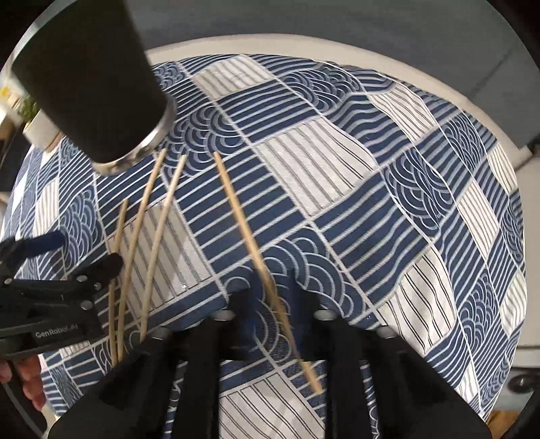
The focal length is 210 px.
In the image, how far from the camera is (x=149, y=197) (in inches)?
5.85

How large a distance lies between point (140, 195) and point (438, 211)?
0.854ft

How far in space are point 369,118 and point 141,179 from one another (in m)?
0.220

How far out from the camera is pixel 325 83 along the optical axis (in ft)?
0.602

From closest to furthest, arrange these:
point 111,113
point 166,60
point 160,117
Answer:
point 111,113
point 160,117
point 166,60

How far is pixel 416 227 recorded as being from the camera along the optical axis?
13.7cm

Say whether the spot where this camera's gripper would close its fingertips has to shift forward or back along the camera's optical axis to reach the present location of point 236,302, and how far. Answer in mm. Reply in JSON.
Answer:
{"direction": "back", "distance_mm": 42}

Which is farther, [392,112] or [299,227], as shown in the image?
[392,112]

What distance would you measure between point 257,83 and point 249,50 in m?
0.098

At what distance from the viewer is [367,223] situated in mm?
139

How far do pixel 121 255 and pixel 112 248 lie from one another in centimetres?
1.3

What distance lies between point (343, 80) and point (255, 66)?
104 millimetres

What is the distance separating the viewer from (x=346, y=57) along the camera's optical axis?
0.674 ft

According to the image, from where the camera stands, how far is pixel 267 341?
11.8 centimetres

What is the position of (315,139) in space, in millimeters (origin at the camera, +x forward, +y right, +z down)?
(161, 39, -71)

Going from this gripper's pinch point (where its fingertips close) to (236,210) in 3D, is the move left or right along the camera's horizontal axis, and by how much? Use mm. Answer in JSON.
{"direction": "left", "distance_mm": 24}

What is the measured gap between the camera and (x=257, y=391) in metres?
0.106

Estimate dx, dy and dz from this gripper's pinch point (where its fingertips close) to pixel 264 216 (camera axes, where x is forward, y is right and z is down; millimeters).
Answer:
(13, -5, -42)

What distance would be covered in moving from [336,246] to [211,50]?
0.315 m

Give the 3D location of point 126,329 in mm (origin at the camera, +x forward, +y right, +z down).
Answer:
(117, -110, 81)

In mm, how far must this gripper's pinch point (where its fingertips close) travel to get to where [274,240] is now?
27

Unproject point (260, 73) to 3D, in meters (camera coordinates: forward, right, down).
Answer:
(0.191, -0.010, -0.171)

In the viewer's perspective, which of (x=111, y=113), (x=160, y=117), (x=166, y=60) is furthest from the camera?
(x=166, y=60)

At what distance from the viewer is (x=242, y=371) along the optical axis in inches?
4.38

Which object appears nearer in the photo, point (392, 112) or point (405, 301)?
point (405, 301)

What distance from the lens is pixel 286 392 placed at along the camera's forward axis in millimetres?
106

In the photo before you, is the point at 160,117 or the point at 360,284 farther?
the point at 160,117
